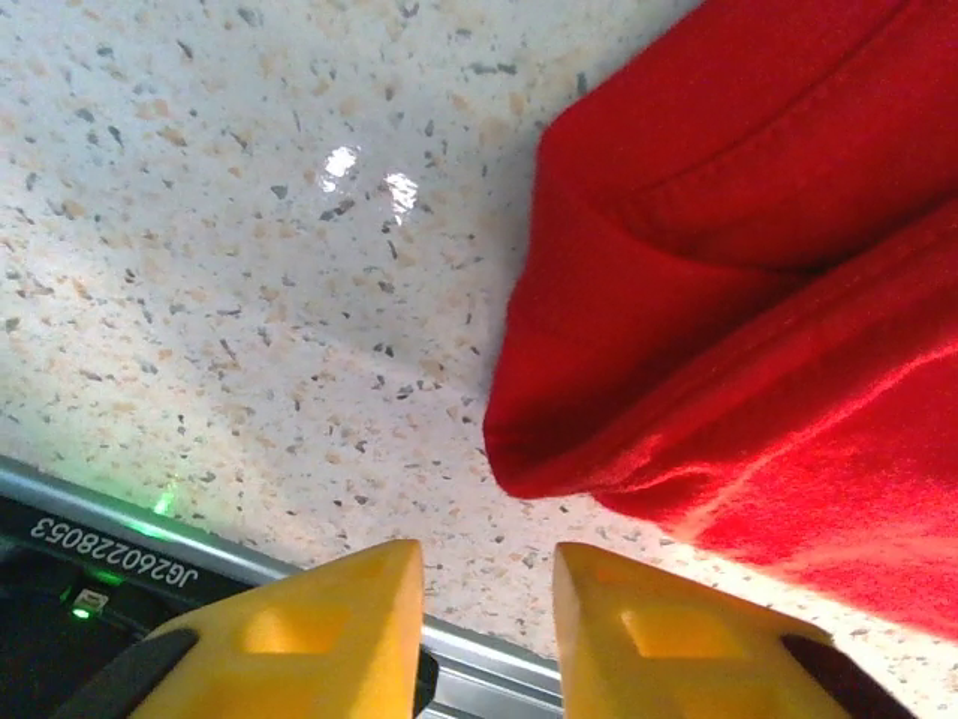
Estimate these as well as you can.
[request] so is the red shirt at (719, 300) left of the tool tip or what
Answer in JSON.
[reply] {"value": false}
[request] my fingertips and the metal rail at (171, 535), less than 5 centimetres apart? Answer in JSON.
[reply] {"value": false}
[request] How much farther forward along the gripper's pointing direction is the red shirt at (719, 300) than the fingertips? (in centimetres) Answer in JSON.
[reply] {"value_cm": 1.5}
